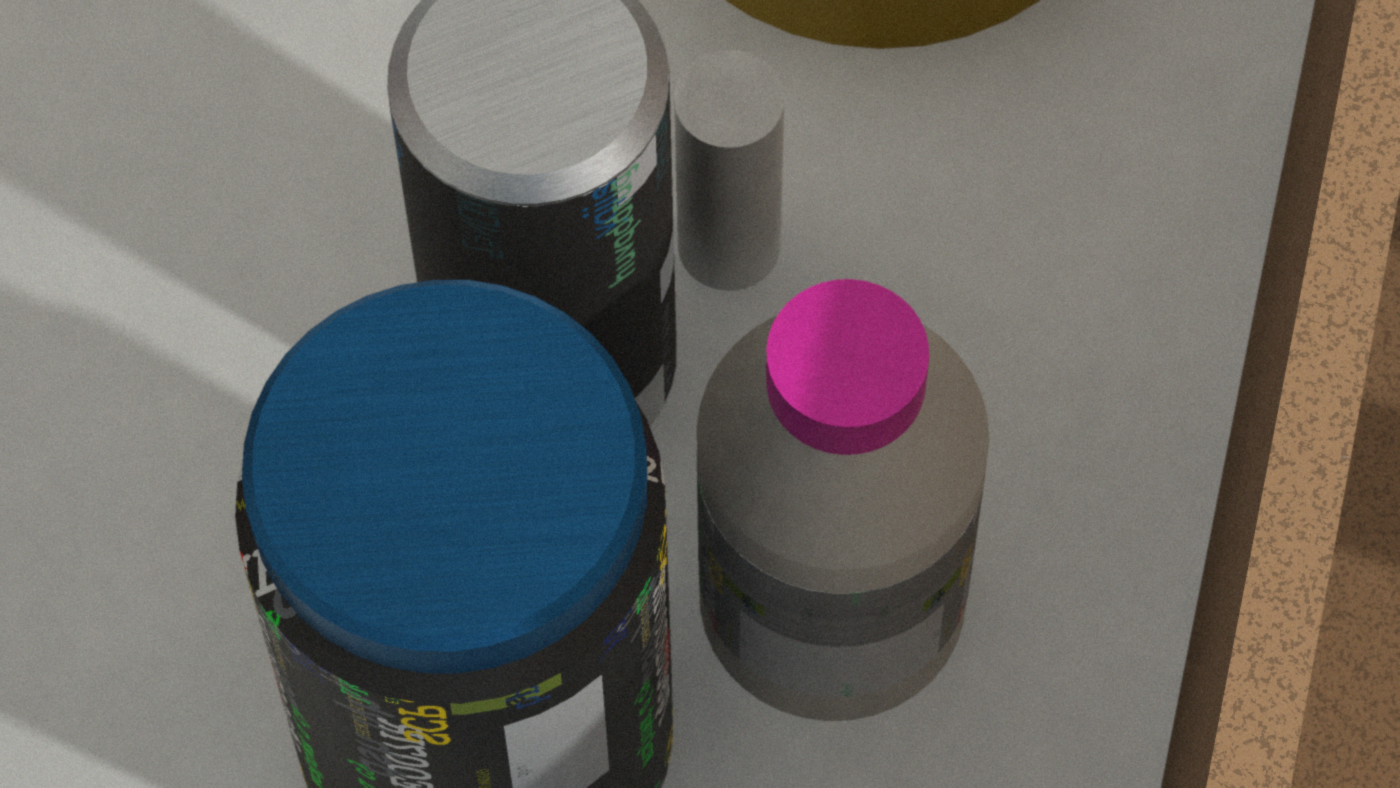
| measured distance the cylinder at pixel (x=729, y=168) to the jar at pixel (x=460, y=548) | 157 millimeters |
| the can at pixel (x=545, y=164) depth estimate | 776 millimeters |
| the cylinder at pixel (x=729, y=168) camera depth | 860 millimeters |
